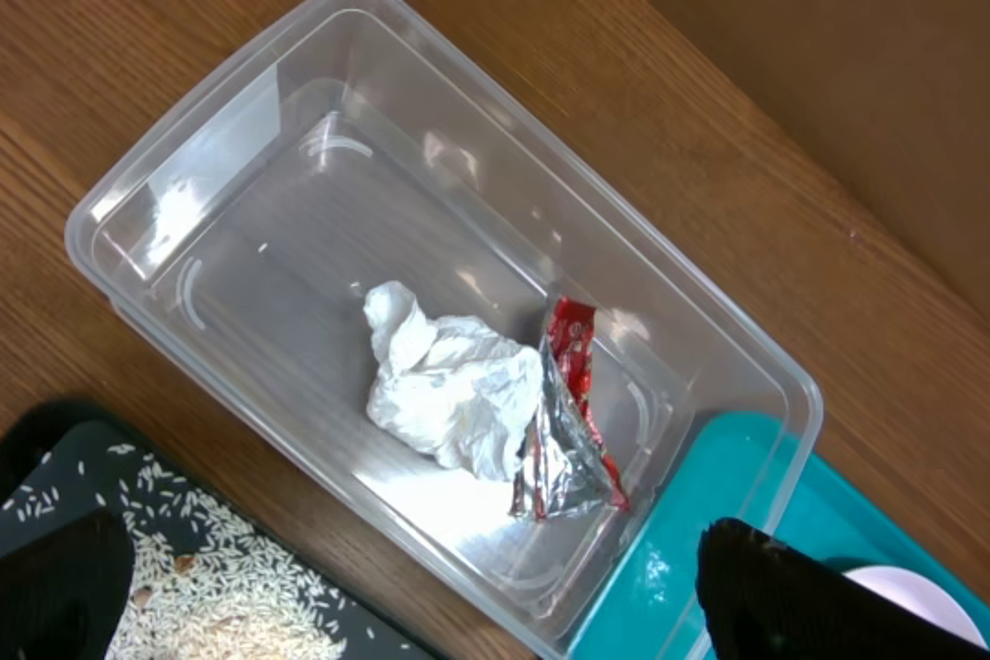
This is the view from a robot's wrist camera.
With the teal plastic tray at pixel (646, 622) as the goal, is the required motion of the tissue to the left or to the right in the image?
Right.
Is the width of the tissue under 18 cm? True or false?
True.
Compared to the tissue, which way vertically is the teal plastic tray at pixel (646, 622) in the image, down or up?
Down.
